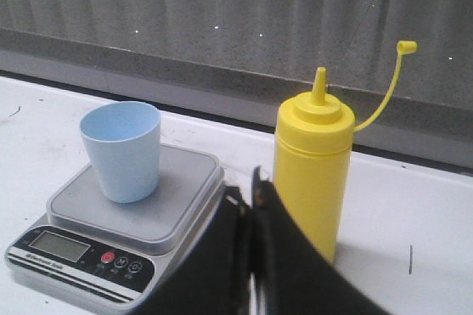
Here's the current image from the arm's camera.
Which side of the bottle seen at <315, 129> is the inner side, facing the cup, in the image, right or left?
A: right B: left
B
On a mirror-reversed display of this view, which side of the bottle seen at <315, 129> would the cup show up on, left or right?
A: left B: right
B
